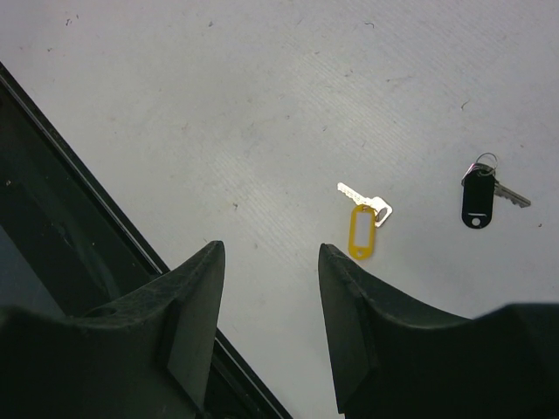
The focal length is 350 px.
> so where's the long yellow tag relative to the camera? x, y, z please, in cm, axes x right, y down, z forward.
(7.3, 1.8, 29.9)
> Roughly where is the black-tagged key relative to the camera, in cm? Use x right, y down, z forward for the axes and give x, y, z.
(16.3, -2.2, 27.7)
